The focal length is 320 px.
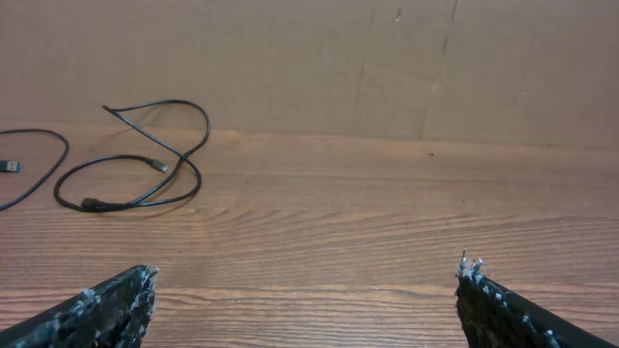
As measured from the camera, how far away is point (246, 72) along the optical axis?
0.56 meters

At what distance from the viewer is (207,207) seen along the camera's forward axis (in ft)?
1.29

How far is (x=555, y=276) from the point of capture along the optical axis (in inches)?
13.24

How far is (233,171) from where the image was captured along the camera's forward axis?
47.2 centimetres

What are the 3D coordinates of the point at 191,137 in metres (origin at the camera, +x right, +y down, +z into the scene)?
(-0.213, -0.065, 0.560)

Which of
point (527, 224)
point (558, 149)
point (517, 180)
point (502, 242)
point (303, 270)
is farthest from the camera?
point (558, 149)

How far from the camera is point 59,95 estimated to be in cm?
55.5

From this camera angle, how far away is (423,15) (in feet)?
1.77

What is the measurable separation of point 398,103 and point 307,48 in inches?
8.16

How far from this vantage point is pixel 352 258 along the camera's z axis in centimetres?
33.7

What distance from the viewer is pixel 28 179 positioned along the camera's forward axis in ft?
1.37

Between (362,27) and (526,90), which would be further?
(526,90)

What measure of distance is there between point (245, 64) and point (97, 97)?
0.28 metres

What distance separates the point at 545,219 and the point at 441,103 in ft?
0.94

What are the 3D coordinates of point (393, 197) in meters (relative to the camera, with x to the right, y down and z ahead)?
(0.117, 0.033, 0.444)

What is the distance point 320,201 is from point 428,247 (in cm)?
14.6

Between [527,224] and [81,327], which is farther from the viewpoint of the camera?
[527,224]

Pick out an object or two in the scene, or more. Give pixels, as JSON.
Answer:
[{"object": "crossed cable", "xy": [92, 204]}]
